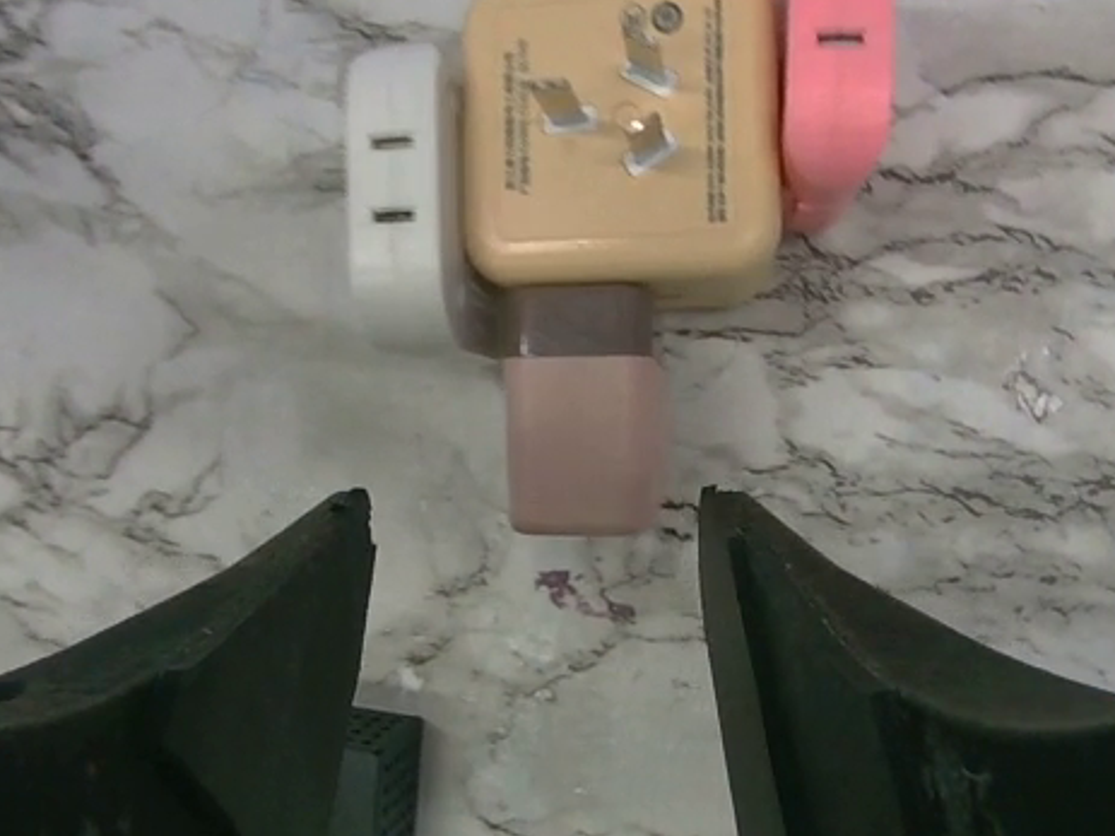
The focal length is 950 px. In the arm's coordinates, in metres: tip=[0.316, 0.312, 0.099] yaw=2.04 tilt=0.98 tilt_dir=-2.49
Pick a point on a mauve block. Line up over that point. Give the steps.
Mauve block: pixel (581, 425)
Going straight down, the gripper lands at: (568, 514)
Error right in the picture ≈ 0.002 m
Error up in the picture ≈ 0.016 m
Picture right, in the arm's axes = (cos(yaw), sin(yaw)) = (cos(2.04), sin(2.04)) = (-0.452, 0.892)
Picture up, in the arm's axes = (-sin(yaw), cos(yaw)) = (-0.892, -0.452)
Move = error right * picture right + error up * picture up = 0.002 * (-0.452, 0.892) + 0.016 * (-0.892, -0.452) = (-0.015, -0.005) m
Goal = tip + move = (0.316, 0.312) + (-0.015, -0.005) = (0.301, 0.307) m
Length of the move = sqrt((-0.015)^2 + (-0.005)^2) = 0.016 m
Already lined up (within 0.02 m)? 0.016 < 0.02, so yes
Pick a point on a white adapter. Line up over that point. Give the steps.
White adapter: pixel (396, 169)
Going straight down, the gripper lands at: (568, 514)
Error right in the picture ≈ -0.025 m
Error up in the picture ≈ 0.059 m
Picture right, in the arm's axes = (cos(yaw), sin(yaw)) = (cos(2.04), sin(2.04)) = (-0.452, 0.892)
Picture up, in the arm's axes = (-sin(yaw), cos(yaw)) = (-0.892, -0.452)
Move = error right * picture right + error up * picture up = -0.025 * (-0.452, 0.892) + 0.059 * (-0.892, -0.452) = (-0.041, -0.049) m
Goal = tip + move = (0.316, 0.312) + (-0.041, -0.049) = (0.275, 0.263) m
Length of the move = sqrt((-0.041)^2 + (-0.049)^2) = 0.064 m
Already lined up (within 0.02 m)? 0.064 >= 0.02, so no
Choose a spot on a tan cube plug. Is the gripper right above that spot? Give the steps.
Tan cube plug: pixel (617, 124)
Going straight down, the gripper lands at: (568, 514)
Error right in the picture ≈ 0.010 m
Error up in the picture ≈ 0.068 m
Picture right, in the arm's axes = (cos(yaw), sin(yaw)) = (cos(2.04), sin(2.04)) = (-0.452, 0.892)
Picture up, in the arm's axes = (-sin(yaw), cos(yaw)) = (-0.892, -0.452)
Move = error right * picture right + error up * picture up = 0.010 * (-0.452, 0.892) + 0.068 * (-0.892, -0.452) = (-0.065, -0.022) m
Goal = tip + move = (0.316, 0.312) + (-0.065, -0.022) = (0.251, 0.290) m
Length of the move = sqrt((-0.065)^2 + (-0.022)^2) = 0.069 m
Lined up (within 0.02 m)? 0.069 >= 0.02, so no
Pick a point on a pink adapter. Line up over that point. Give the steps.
Pink adapter: pixel (841, 25)
Going straight down, the gripper lands at: (568, 514)
Error right in the picture ≈ 0.048 m
Error up in the picture ≈ 0.078 m
Picture right, in the arm's axes = (cos(yaw), sin(yaw)) = (cos(2.04), sin(2.04)) = (-0.452, 0.892)
Picture up, in the arm's axes = (-sin(yaw), cos(yaw)) = (-0.892, -0.452)
Move = error right * picture right + error up * picture up = 0.048 * (-0.452, 0.892) + 0.078 * (-0.892, -0.452) = (-0.091, 0.008) m
Goal = tip + move = (0.316, 0.312) + (-0.091, 0.008) = (0.225, 0.320) m
Length of the move = sqrt((-0.091)^2 + 0.008^2) = 0.091 m
Already lined up (within 0.02 m)? 0.091 >= 0.02, so no
